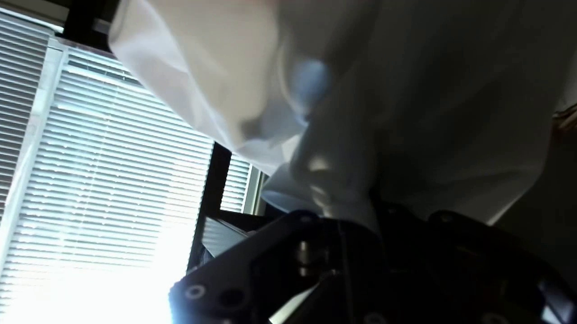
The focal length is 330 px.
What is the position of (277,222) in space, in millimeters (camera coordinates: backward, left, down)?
(-120, 5, 21)

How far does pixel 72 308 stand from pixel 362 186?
1389mm

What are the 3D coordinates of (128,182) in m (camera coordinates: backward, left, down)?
(-1.258, 0.620, 0.072)

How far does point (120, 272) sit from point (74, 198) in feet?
1.042

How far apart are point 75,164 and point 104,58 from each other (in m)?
0.405

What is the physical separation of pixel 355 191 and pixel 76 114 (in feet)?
4.379

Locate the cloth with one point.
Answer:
(343,117)

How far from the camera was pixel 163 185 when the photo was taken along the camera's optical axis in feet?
4.320

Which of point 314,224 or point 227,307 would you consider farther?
point 314,224

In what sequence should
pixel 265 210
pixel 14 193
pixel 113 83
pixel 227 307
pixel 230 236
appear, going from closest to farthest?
1. pixel 227 307
2. pixel 230 236
3. pixel 14 193
4. pixel 113 83
5. pixel 265 210

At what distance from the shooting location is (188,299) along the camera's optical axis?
83mm

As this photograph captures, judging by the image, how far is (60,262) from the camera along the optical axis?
114.5cm

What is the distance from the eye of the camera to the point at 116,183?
124.0 cm

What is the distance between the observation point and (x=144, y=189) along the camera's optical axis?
4.214 feet

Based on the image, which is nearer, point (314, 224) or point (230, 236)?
point (314, 224)

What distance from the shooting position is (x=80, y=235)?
1178 mm

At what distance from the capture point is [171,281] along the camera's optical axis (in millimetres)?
1313

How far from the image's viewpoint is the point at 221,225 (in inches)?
36.22
